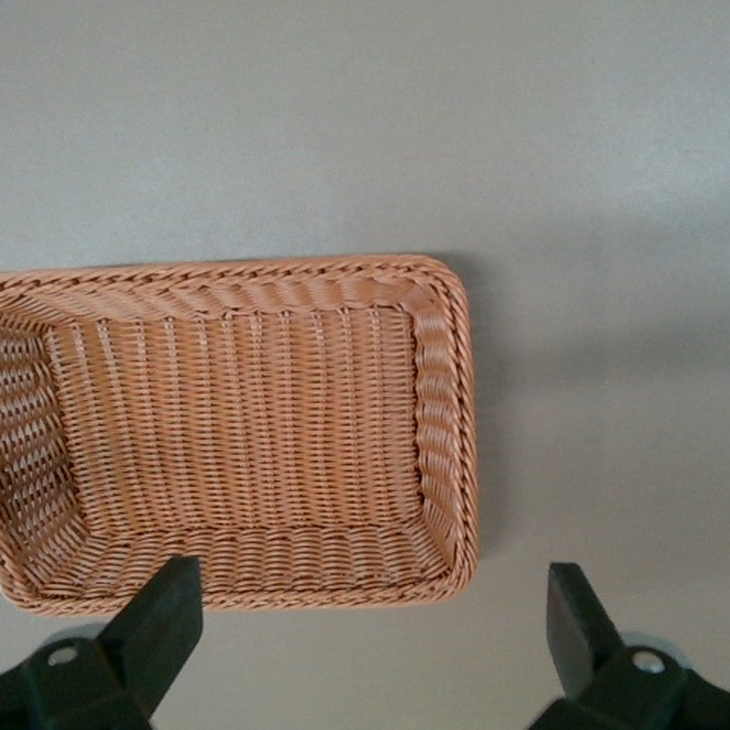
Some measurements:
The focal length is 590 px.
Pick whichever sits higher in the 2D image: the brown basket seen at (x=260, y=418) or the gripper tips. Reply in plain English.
The brown basket seen at (x=260, y=418) is higher in the 2D image.
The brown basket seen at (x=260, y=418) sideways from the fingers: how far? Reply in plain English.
10.6 cm to the left to line up with the brown basket seen at (x=260, y=418).
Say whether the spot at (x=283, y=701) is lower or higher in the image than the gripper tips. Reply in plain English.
The spot at (x=283, y=701) is lower in the image.
